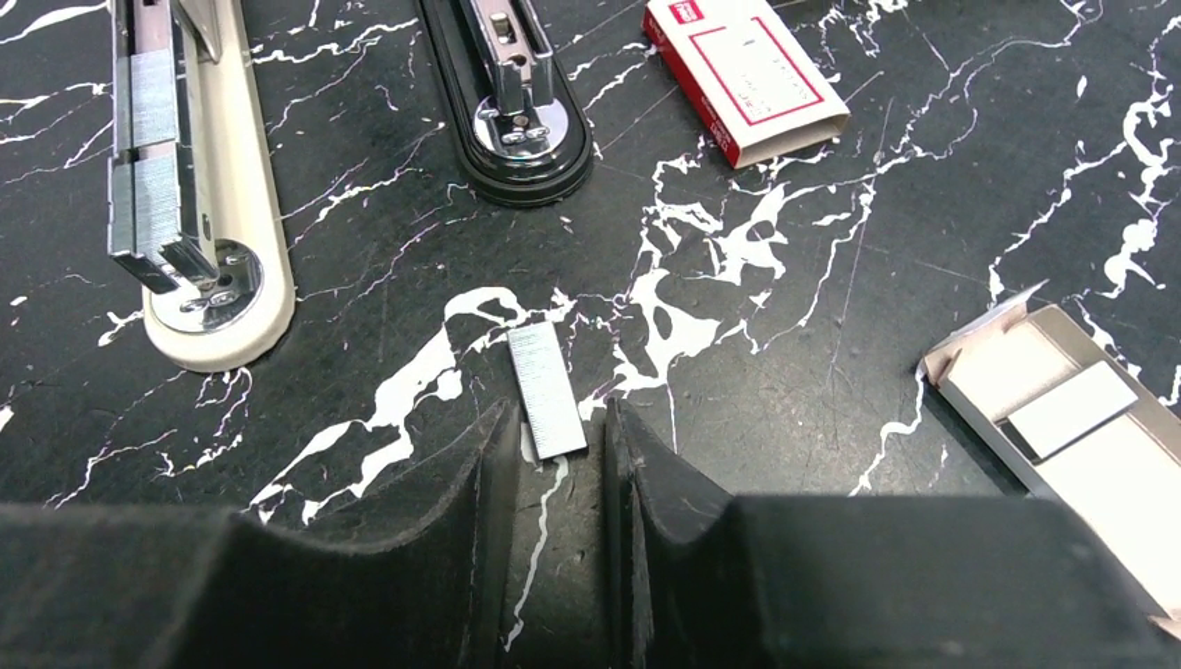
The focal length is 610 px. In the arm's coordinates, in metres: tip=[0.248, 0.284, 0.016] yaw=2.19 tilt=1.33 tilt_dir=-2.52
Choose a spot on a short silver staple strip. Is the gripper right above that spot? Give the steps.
Short silver staple strip: at (548, 390)
Going straight down, the gripper lands at: (559, 413)
Error right in the picture ≈ -0.003 m
Error up in the picture ≈ 0.006 m
Picture right, in the arm's axes = (cos(yaw), sin(yaw)) = (cos(2.19), sin(2.19)) = (-0.580, 0.814)
Picture up, in the arm's axes = (-sin(yaw), cos(yaw)) = (-0.814, -0.580)
Move = error right × picture right + error up × picture up = -0.003 × (-0.580, 0.814) + 0.006 × (-0.814, -0.580) = (-0.003, -0.006) m
Goal = tip + move = (0.248, 0.284) + (-0.003, -0.006) = (0.245, 0.278) m
Length of the move = √((-0.003)² + (-0.006)²) = 0.007 m
Lined up (within 0.02 m)? 0.007 < 0.02, so yes
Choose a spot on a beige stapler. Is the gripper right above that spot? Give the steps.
Beige stapler: at (209, 237)
Going straight down, the gripper lands at: (559, 413)
Error right in the picture ≈ -0.085 m
Error up in the picture ≈ 0.039 m
Picture right, in the arm's axes = (cos(yaw), sin(yaw)) = (cos(2.19), sin(2.19)) = (-0.580, 0.814)
Picture up, in the arm's axes = (-sin(yaw), cos(yaw)) = (-0.814, -0.580)
Move = error right × picture right + error up × picture up = -0.085 × (-0.580, 0.814) + 0.039 × (-0.814, -0.580) = (0.018, -0.092) m
Goal = tip + move = (0.248, 0.284) + (0.018, -0.092) = (0.266, 0.192) m
Length of the move = √(0.018² + (-0.092)²) = 0.094 m
Lined up (within 0.02 m)? 0.094 ≥ 0.02, so no
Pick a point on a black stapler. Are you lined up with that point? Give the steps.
Black stapler: at (509, 119)
Going straight down, the gripper lands at: (559, 413)
Error right in the picture ≈ -0.015 m
Error up in the picture ≈ 0.087 m
Picture right, in the arm's axes = (cos(yaw), sin(yaw)) = (cos(2.19), sin(2.19)) = (-0.580, 0.814)
Picture up, in the arm's axes = (-sin(yaw), cos(yaw)) = (-0.814, -0.580)
Move = error right × picture right + error up × picture up = -0.015 × (-0.580, 0.814) + 0.087 × (-0.814, -0.580) = (-0.062, -0.063) m
Goal = tip + move = (0.248, 0.284) + (-0.062, -0.063) = (0.186, 0.221) m
Length of the move = √((-0.062)² + (-0.063)²) = 0.088 m
Lined up (within 0.02 m)? 0.088 ≥ 0.02, so no
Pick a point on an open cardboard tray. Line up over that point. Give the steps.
Open cardboard tray: at (1073, 420)
Going straight down, the gripper lands at: (559, 413)
Error right in the picture ≈ 0.128 m
Error up in the picture ≈ -0.004 m
Picture right, in the arm's axes = (cos(yaw), sin(yaw)) = (cos(2.19), sin(2.19)) = (-0.580, 0.814)
Picture up, in the arm's axes = (-sin(yaw), cos(yaw)) = (-0.814, -0.580)
Move = error right × picture right + error up × picture up = 0.128 × (-0.580, 0.814) + (-0.004) × (-0.814, -0.580) = (-0.071, 0.107) m
Goal = tip + move = (0.248, 0.284) + (-0.071, 0.107) = (0.177, 0.391) m
Length of the move = √((-0.071)² + 0.107²) = 0.128 m
Lined up already (within 0.02 m)? 0.128 ≥ 0.02, so no
